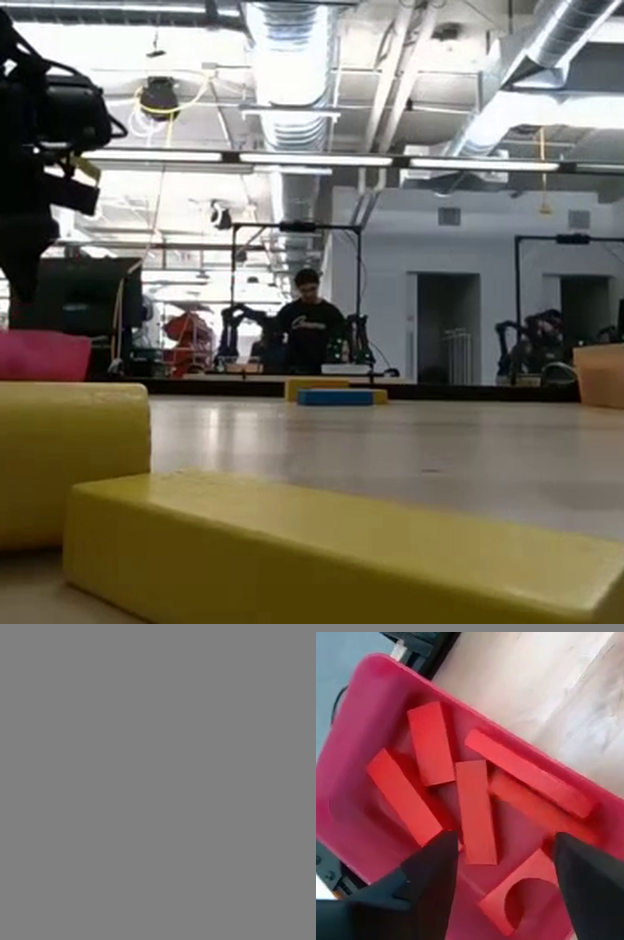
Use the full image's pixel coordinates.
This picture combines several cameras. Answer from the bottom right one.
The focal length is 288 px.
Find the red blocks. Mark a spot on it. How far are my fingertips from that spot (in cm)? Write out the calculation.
Where the fingertips would meet: pixel (508, 844), depth ≈ 11.0 cm
Red blocks: pixel (472, 810), depth ≈ 20.2 cm
Ahead = object depth - fingertip depth = 20.2 - 11.0 = 9.2 cm
Right of the fingertips ≈ -1.7 cm
Down from the fingertips ≈ -0.8 cm
Straight-line distance = sqrt(ahead^2 + right^2 + down^2) = sqrt(9.2^2 + (-1.7)^2 + (-0.8)^2) = 9.4 cm
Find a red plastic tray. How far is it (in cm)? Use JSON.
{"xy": [338, 765], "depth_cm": 19.8}
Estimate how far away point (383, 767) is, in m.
0.21
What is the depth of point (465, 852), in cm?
20.6
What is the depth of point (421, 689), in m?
0.21
